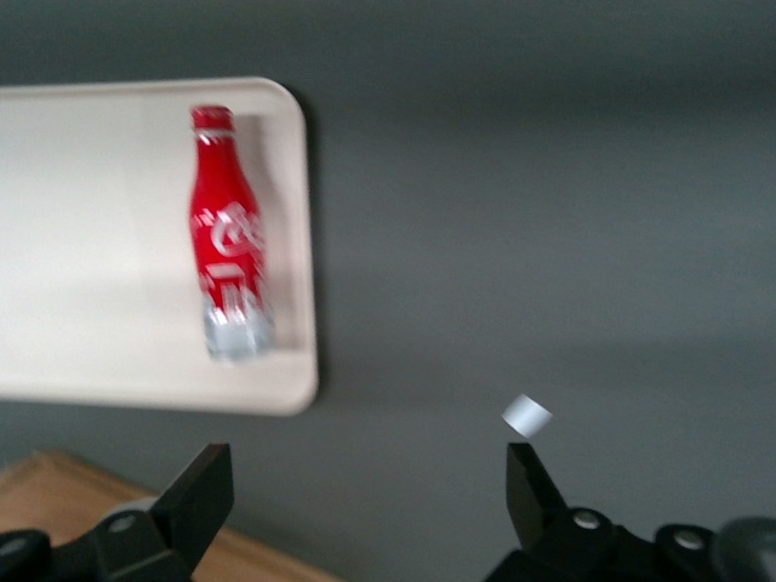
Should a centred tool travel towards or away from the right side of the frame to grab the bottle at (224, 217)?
Away from.

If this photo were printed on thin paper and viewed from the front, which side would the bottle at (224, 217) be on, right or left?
Left.

